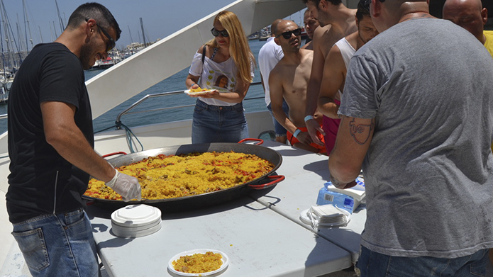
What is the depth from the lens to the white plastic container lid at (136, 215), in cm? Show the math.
Edges: (110, 217), (161, 213)
Physical span across the view ~ 24.8 cm
Span in pixels = sqrt((161 - 110)**2 + (217 - 213)**2) = 51 px
Focal length ~ 410 px
Depth = focal length * physical span / span in pixels = 410 * 24.8 / 51 = 199.4 cm
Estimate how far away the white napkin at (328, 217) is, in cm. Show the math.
Edges: (299, 217), (351, 215)
Physical span across the view ~ 24.2 cm
Span in pixels = sqrt((351 - 299)**2 + (217 - 215)**2) = 52 px
Depth = focal length * physical span / span in pixels = 410 * 24.2 / 52 = 190.8 cm
